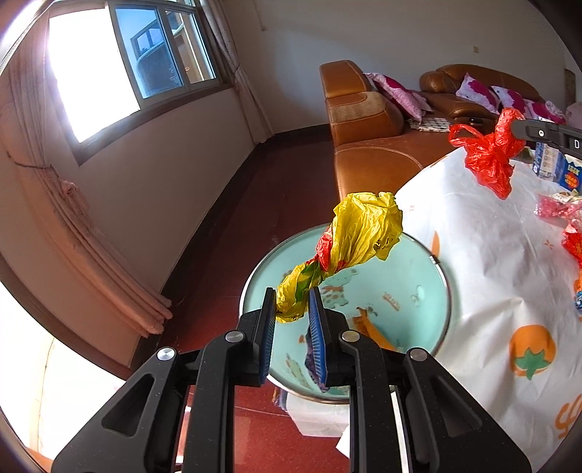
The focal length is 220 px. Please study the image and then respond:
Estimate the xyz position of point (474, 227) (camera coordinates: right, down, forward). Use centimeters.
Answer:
(21.7, -1.3, 20.1)

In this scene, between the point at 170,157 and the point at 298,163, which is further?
the point at 298,163

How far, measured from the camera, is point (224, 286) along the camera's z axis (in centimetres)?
111.9

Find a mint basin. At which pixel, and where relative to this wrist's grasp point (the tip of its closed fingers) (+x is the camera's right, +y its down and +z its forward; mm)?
[400,284], offset (154, 29, 156)

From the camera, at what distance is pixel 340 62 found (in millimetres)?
1258

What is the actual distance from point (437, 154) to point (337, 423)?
3.368 ft

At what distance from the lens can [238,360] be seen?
69 millimetres

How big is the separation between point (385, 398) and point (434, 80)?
2.732 metres

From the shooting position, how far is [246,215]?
1.599 metres

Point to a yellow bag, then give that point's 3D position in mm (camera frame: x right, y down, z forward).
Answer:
[363, 229], at (41, -6, 125)

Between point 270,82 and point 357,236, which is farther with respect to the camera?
point 270,82

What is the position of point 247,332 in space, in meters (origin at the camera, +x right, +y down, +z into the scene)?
(-0.017, 0.037, 0.083)

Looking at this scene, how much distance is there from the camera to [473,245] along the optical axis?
0.186 m

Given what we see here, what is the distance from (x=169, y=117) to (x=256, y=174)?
1.092 m

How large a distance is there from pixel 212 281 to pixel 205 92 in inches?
59.01

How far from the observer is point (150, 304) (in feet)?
2.525

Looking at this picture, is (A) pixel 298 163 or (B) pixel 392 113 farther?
(A) pixel 298 163

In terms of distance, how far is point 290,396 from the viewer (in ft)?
1.072

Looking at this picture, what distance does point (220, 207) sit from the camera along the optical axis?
5.411ft
